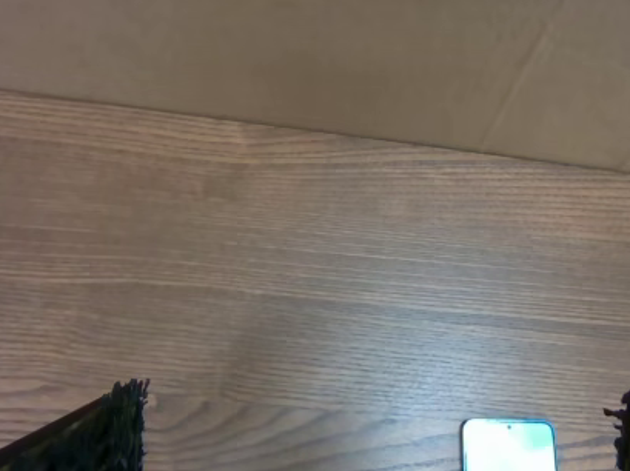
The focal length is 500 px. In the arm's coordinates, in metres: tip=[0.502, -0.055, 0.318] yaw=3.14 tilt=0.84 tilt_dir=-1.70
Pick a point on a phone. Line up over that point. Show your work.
Phone: pixel (510, 467)
Where the gripper would land: (326, 436)
Gap right in the image ≈ 0.144 m
Gap up in the image ≈ -0.022 m
Image right, in the arm's axes = (cos(yaw), sin(yaw)) = (cos(3.14), sin(3.14)) = (-1.000, 0.002)
Image up, in the arm's axes = (-sin(yaw), cos(yaw)) = (-0.002, -1.000)
Move = gap right * image right + gap up * image up = 0.144 * (-1.000, 0.002) + (-0.022) * (-0.002, -1.000) = (-0.144, 0.022) m
Goal = tip + move = (0.502, -0.055) + (-0.144, 0.022) = (0.358, -0.033) m
Distance to move = sqrt((-0.144)^2 + 0.022^2) = 0.146 m
Lined up before the move (within 0.02 m)? 0.146 >= 0.02, so no
